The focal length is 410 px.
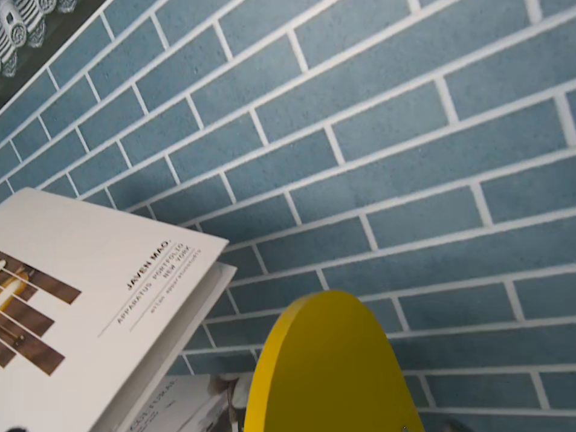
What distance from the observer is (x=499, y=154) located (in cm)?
34.1

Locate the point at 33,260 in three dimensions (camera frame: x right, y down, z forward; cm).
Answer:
(-20.7, 3.4, 30.4)

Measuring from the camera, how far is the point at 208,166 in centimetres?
44.3

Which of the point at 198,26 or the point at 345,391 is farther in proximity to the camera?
the point at 198,26

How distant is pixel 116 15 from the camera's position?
419 millimetres

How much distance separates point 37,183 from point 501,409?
25.12 inches

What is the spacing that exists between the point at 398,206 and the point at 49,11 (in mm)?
446

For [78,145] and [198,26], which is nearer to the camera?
[198,26]

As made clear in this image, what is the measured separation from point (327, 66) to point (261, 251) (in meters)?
0.20

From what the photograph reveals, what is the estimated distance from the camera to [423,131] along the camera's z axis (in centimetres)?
35.4

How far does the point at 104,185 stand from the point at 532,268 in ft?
1.55

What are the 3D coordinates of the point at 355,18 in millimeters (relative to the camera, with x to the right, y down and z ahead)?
(52, -150, 342)

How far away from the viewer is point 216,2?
14.92 inches

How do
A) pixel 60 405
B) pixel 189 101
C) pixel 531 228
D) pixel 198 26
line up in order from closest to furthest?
pixel 60 405, pixel 531 228, pixel 198 26, pixel 189 101

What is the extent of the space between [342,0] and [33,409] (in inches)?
13.68

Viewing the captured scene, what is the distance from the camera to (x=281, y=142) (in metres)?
0.40

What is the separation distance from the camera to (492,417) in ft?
1.37

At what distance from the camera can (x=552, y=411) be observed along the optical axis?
394 millimetres

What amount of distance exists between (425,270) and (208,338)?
11.87 inches

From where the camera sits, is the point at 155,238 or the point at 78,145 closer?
the point at 155,238

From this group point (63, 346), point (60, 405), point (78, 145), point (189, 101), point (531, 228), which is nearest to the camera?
point (60, 405)

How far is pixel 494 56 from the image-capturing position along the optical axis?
31.9 centimetres

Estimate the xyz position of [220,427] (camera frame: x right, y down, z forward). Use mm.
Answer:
(-56, 161, 329)
